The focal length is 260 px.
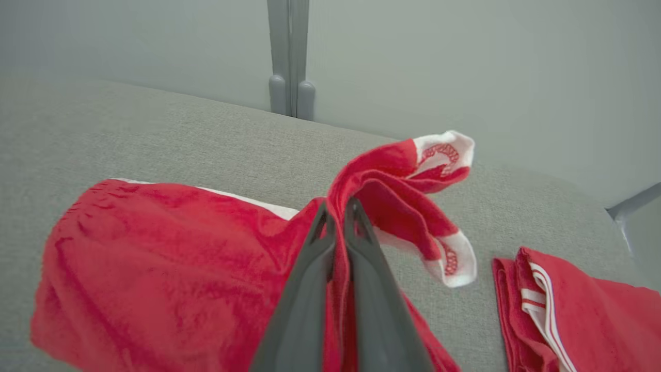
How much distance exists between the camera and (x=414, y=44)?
0.464 metres

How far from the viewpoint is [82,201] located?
19.4 cm

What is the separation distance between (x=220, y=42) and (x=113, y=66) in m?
0.343

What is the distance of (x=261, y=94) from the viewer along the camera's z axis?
2.064ft

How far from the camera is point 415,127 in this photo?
614 millimetres

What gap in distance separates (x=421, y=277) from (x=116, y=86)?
1.418ft

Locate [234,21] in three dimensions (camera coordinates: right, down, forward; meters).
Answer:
(-0.187, -0.321, 0.493)

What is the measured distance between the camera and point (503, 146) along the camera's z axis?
60.9cm

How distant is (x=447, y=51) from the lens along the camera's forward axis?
463mm

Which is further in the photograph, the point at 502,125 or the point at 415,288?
the point at 502,125

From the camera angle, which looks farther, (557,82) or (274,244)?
(557,82)

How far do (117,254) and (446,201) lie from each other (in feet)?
0.981

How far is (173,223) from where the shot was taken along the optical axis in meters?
0.191

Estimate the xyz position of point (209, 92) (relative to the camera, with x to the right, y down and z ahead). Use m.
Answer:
(-0.306, -0.237, 0.647)

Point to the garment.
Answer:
(155, 258)

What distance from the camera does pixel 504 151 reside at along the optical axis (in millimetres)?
619

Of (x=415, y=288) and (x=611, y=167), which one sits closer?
(x=415, y=288)

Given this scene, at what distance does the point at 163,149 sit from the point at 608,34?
26.48 inches
